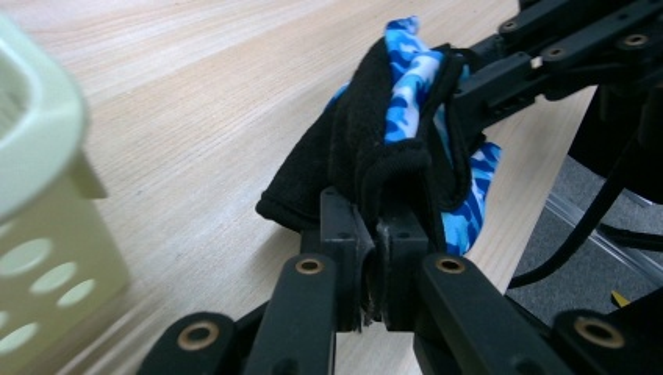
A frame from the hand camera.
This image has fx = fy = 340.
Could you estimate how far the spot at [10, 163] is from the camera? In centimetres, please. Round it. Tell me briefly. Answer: The scene depth at the spot at [10, 163] is 5 cm.
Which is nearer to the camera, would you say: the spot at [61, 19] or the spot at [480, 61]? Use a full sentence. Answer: Between the spot at [61, 19] and the spot at [480, 61], the one closer to the camera is the spot at [480, 61].
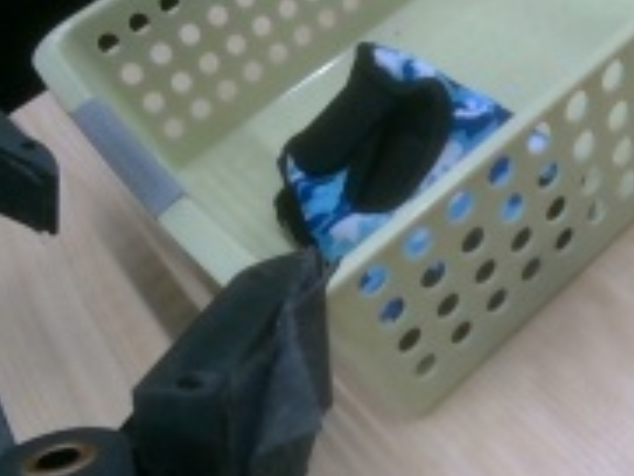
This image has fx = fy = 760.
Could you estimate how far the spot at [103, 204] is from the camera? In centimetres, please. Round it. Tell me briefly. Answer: The scene depth at the spot at [103, 204] is 39 cm.
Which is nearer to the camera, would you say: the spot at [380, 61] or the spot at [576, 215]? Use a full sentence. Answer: Between the spot at [380, 61] and the spot at [576, 215], the one closer to the camera is the spot at [576, 215].
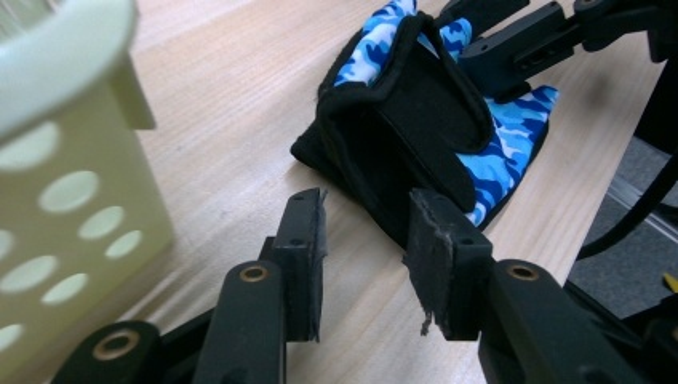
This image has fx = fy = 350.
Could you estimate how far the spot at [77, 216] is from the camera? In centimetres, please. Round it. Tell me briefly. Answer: The scene depth at the spot at [77, 216] is 7 cm.
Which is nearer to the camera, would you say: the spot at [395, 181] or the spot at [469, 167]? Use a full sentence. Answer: Between the spot at [395, 181] and the spot at [469, 167], the one closer to the camera is the spot at [395, 181].
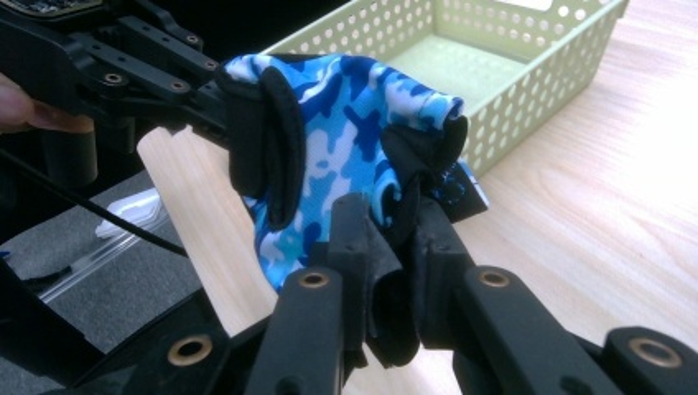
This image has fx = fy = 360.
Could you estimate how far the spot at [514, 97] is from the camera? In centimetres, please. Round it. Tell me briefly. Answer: The scene depth at the spot at [514, 97] is 24 cm.
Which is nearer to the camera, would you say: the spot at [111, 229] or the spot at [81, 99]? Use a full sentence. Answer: Between the spot at [111, 229] and the spot at [81, 99], the one closer to the camera is the spot at [81, 99].
